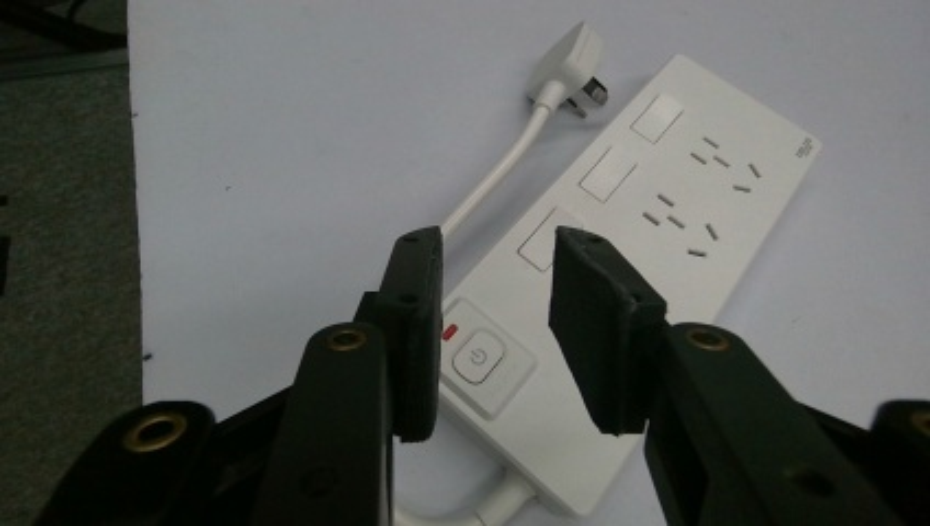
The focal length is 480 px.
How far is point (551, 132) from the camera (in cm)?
25.1
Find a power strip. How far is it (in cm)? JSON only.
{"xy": [678, 185], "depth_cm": 21.2}
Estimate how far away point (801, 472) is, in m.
0.051
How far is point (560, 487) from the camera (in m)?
0.157
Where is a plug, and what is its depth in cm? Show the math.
Pixel: (562, 79)
Edge pixels: (548, 52), (601, 104)
Size in pixels = √((601 - 548)² + (104 - 52)²) = 74 px
Physical size ≈ 3.8 cm
Depth = focal length × physical size / size in pixels = 480 × 3.8 / 74 = 24.6 cm
